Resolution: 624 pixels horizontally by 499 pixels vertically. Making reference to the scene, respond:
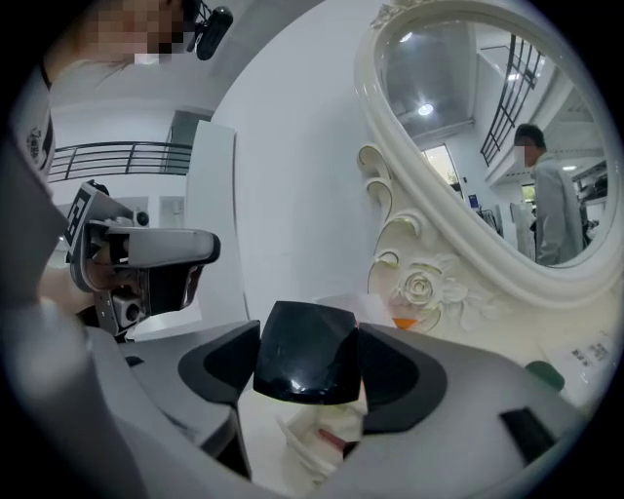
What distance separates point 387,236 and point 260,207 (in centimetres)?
46.0

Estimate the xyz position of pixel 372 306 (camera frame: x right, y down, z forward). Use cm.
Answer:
(7.6, 7.5, 17.2)

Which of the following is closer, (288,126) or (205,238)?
(205,238)

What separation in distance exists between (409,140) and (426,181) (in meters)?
0.065

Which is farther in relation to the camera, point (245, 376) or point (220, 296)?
point (220, 296)

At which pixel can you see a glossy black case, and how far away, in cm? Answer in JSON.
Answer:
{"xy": [304, 352], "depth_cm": 8.8}

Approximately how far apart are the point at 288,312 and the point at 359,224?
0.699ft

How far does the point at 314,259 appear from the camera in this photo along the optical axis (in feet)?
1.165

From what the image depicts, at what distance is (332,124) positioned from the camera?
28.1 centimetres

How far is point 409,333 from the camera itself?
0.070 meters

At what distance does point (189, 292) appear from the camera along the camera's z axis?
0.441 feet

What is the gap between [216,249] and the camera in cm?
11.2

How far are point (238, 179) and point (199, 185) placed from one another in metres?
0.202

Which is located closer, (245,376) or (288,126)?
(245,376)

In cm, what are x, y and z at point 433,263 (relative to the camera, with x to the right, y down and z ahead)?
(16.2, 2.2, 16.5)

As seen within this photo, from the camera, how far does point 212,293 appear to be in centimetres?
61.7

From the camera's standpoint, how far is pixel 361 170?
0.240 metres

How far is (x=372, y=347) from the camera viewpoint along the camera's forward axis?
77 millimetres
